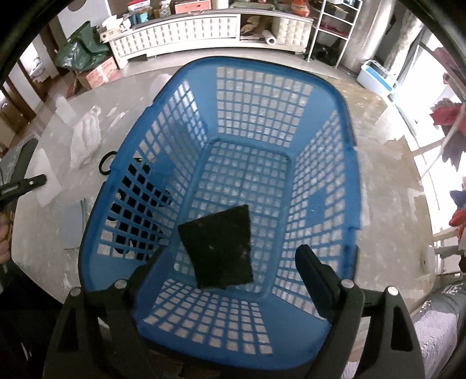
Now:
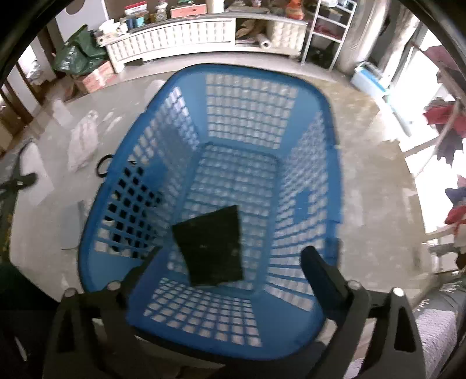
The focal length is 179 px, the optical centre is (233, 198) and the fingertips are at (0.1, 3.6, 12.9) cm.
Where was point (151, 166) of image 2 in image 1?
[158, 163]
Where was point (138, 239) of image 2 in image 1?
[143, 240]
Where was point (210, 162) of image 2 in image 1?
[219, 159]
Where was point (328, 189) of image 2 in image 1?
[345, 192]
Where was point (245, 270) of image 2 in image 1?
[254, 273]
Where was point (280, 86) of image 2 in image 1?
[294, 82]
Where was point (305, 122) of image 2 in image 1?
[319, 120]
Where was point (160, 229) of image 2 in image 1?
[166, 229]
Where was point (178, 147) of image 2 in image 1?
[186, 143]
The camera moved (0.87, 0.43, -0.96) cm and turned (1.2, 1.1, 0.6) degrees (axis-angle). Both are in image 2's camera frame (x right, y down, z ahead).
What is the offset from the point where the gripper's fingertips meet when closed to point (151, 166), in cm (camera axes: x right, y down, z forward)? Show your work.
In image 1: (158, 163)
Lens distortion: small
Without the rotation = (158, 163) rotated by (-1.2, -1.1, -0.6) degrees = (154, 167)
Disparity in x = 154 - 151 = 3 px, too small to triangulate
Depth by eye ≈ 17.7 cm
Right of the camera ≈ -8.9 cm
Down from the camera ≈ -3.5 cm
From the fingertips = (right, down, depth) - fingertips = (-8.9, -3.5, 17.7) - (0.1, 3.6, 12.9) = (-9.0, -7.1, 4.8) cm
Would closing now pinch that exact spot? no
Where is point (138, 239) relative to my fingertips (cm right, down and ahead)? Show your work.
In image 1: (143, 240)
Lens distortion: too large to triangulate
Depth by eye ≈ 17.4 cm
Right of the camera ≈ -10.5 cm
Down from the camera ≈ 4.5 cm
From the fingertips = (right, down, depth) - fingertips = (-10.5, 4.5, 17.4) - (0.1, 3.6, 12.9) = (-10.6, 0.9, 4.5) cm
Would closing now pinch that exact spot? no
